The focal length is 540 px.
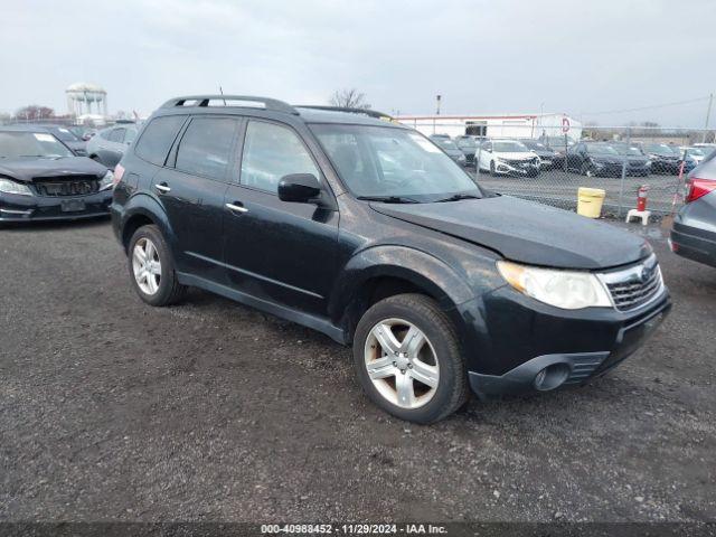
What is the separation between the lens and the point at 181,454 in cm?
277

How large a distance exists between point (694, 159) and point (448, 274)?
17.1 m

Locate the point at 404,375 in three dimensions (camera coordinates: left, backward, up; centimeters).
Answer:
(-26, -307, -61)

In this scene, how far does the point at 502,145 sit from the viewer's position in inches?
720

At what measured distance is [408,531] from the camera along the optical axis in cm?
230

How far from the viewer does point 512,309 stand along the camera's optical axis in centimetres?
265

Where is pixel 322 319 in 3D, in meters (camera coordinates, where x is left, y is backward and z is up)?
(0.23, -3.52, -0.33)

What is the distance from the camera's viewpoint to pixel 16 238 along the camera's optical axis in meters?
7.62

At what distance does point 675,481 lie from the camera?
104 inches

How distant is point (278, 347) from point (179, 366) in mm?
729

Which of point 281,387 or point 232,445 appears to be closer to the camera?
point 232,445

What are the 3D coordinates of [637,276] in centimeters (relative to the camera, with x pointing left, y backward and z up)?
(-153, -296, -5)

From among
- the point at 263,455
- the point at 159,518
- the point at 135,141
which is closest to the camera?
the point at 159,518

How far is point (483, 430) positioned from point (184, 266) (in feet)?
8.94

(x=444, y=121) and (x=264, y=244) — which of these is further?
(x=444, y=121)

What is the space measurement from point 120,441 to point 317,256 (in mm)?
1511

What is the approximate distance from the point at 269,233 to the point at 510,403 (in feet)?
6.29

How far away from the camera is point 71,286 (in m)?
5.51

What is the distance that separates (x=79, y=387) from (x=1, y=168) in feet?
19.6

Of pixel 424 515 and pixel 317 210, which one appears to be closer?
pixel 424 515

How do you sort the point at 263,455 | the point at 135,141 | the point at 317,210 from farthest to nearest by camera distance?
1. the point at 135,141
2. the point at 317,210
3. the point at 263,455

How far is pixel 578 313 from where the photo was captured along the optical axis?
2646 millimetres

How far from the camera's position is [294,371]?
3719 millimetres
